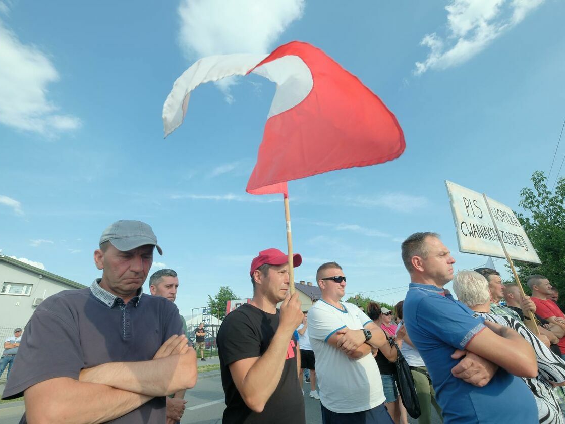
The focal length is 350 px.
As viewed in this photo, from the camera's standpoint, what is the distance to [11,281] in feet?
71.9

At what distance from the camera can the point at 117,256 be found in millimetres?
1994

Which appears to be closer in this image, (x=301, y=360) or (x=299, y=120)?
(x=299, y=120)

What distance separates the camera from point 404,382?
3724 mm

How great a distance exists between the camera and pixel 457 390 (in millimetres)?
2130

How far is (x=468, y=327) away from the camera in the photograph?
206 centimetres

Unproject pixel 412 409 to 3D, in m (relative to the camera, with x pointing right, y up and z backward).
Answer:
(1.34, -2.02, -3.54)

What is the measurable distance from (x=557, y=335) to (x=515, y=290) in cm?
80

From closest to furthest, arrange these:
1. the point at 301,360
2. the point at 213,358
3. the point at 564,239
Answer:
the point at 301,360 < the point at 564,239 < the point at 213,358

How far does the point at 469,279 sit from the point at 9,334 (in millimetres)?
22751

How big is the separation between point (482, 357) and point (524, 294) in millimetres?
2736

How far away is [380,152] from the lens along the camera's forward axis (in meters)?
2.31

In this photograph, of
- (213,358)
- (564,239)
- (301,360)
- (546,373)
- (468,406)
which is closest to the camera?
(468,406)

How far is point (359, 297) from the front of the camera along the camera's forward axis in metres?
61.0

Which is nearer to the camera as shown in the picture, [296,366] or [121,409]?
[121,409]

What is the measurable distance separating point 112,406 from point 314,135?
1896mm

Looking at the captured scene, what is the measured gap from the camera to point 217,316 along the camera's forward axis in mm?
52303

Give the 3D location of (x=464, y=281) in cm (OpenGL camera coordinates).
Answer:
(157, -59, -296)

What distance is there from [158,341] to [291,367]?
43.8 inches

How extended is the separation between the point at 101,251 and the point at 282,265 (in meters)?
1.38

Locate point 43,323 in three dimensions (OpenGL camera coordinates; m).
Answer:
(-1.10, -0.51, -1.61)

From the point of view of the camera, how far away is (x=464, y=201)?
5781mm

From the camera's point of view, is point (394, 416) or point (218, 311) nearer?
point (394, 416)
